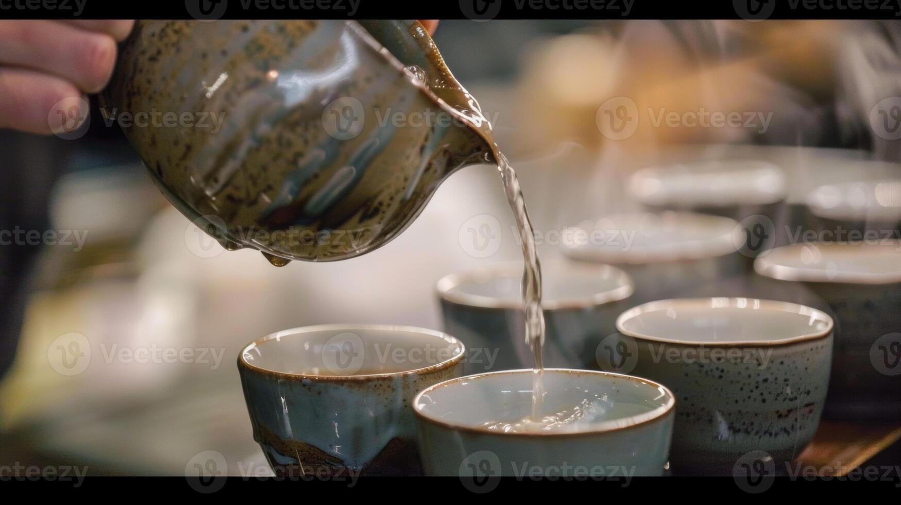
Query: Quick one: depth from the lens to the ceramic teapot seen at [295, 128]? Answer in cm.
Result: 36.9 cm from the camera.
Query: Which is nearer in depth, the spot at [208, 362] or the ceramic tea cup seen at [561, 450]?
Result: That would be the ceramic tea cup seen at [561, 450].
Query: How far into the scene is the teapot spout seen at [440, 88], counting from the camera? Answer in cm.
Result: The depth is 42.9 cm.
